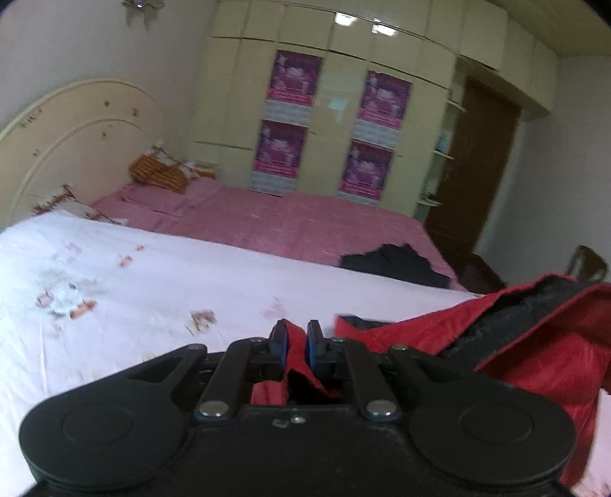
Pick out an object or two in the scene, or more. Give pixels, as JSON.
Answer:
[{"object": "jacket", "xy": [535, 344]}]

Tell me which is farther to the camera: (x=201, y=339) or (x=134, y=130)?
(x=134, y=130)

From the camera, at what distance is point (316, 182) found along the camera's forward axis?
2.33 m

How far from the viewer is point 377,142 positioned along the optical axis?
2161mm

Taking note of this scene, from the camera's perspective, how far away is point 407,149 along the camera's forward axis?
85.71 inches

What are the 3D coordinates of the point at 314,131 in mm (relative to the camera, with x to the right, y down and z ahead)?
(109, -1013, 2124)

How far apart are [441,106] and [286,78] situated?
52.28 inches

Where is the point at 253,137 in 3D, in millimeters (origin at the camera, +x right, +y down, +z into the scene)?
(-381, -971, 2143)

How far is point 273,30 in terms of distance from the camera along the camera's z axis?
1.71 m

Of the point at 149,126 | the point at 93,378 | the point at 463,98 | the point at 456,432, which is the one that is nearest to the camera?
the point at 456,432

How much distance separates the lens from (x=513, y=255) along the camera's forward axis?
248.5 centimetres

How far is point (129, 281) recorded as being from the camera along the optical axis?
16.04 inches

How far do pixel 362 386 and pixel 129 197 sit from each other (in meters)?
1.57

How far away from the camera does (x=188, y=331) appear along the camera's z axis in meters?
0.36

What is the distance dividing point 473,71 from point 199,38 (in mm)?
2513

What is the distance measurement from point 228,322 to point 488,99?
3358mm

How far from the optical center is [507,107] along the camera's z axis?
2226mm

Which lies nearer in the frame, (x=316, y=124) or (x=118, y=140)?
(x=118, y=140)
